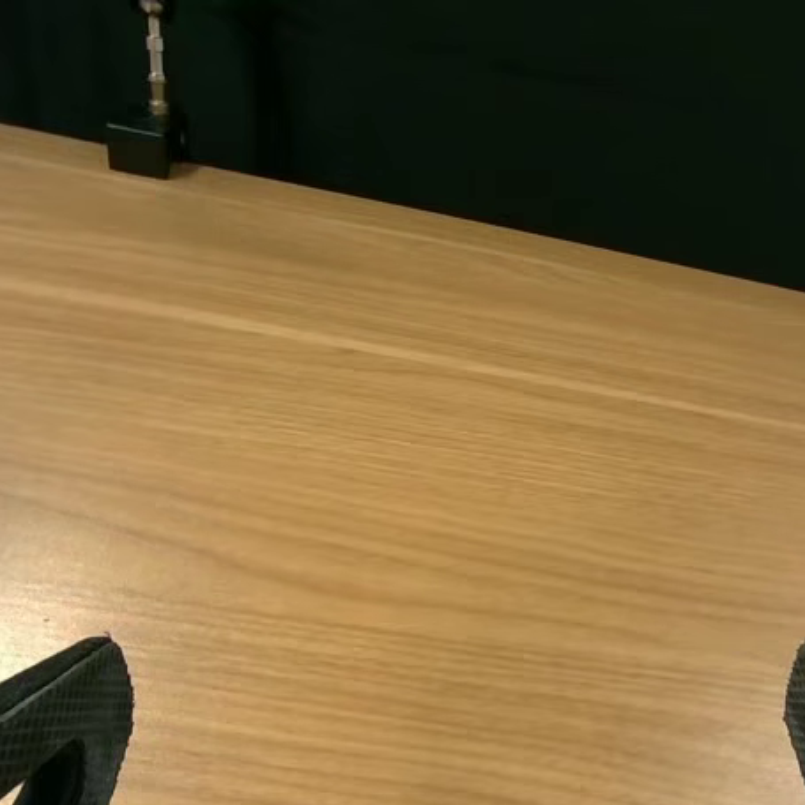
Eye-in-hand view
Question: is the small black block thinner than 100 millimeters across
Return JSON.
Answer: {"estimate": true}

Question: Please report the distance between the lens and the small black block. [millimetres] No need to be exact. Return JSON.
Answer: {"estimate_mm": 523}

